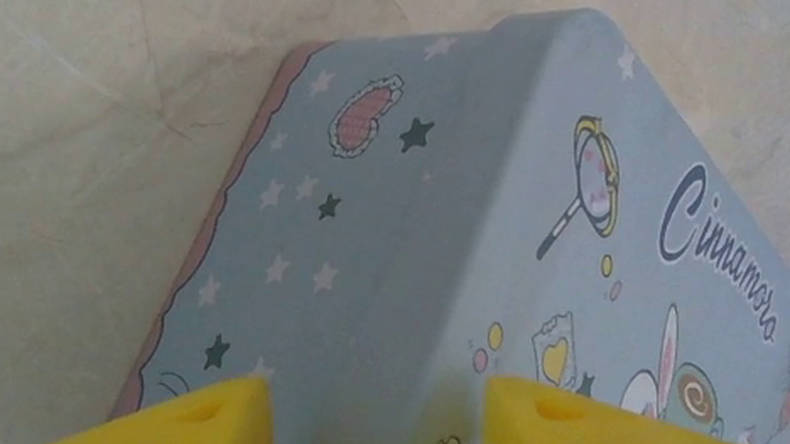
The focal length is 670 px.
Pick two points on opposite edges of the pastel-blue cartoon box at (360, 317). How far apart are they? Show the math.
Actual size ≈ 13.5 cm
Edge pixels: (116, 406), (726, 185)
Apparent size = √((726 - 116)² + (406 - 185)²) = 649 px
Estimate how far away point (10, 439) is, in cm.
12.3
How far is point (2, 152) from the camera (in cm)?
11.8
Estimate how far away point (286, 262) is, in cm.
11.7
